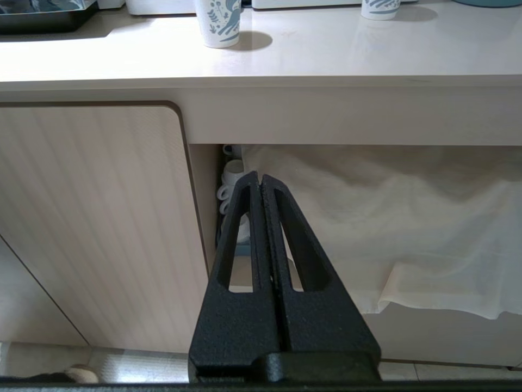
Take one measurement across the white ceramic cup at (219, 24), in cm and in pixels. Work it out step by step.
Real size ≈ 5.3 cm
Edge pixels: (199, 24), (238, 24)
Size in the image = 238 - 199 = 39 px
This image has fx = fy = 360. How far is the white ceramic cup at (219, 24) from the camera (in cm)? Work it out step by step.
Depth = focal length × real size / size in the image = 360 × 5.3 / 39 = 48.9 cm
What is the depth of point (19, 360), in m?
1.103
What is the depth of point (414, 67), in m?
0.432
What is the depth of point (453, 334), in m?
0.877
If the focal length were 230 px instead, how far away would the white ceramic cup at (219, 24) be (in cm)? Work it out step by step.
Depth = focal length × real size / size in the image = 230 × 5.3 / 39 = 31.3 cm
